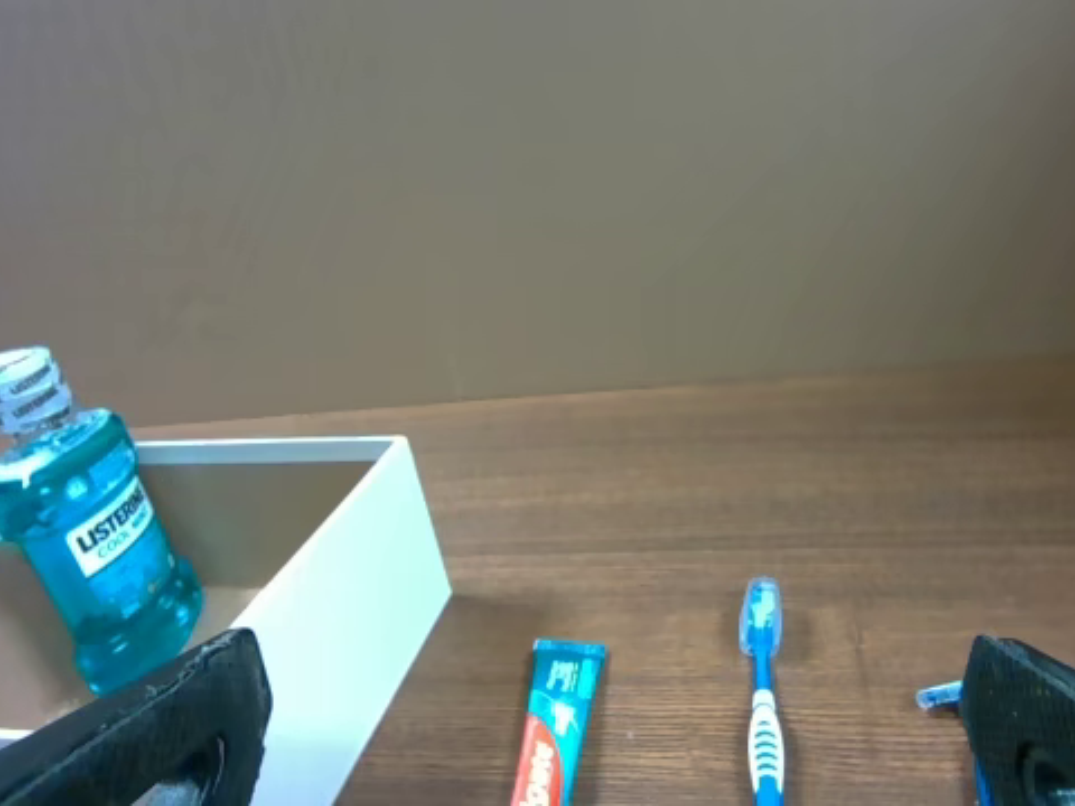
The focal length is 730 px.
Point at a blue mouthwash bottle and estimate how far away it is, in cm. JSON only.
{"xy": [61, 489], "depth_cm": 31.7}
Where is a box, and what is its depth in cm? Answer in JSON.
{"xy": [294, 516], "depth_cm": 38.6}
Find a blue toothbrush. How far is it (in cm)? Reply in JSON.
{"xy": [762, 594], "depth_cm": 34.4}
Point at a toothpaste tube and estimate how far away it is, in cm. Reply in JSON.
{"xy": [567, 661], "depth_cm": 33.6}
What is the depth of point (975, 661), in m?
0.094
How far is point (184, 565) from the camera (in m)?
0.401
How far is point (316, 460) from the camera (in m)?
0.372
